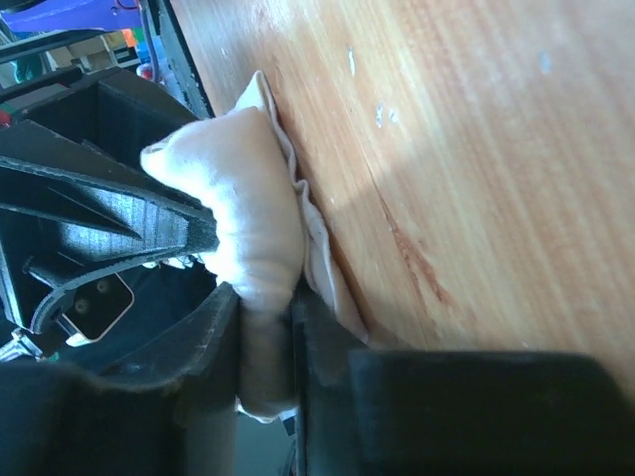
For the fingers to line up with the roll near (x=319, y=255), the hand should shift 0.016 meters to the right.
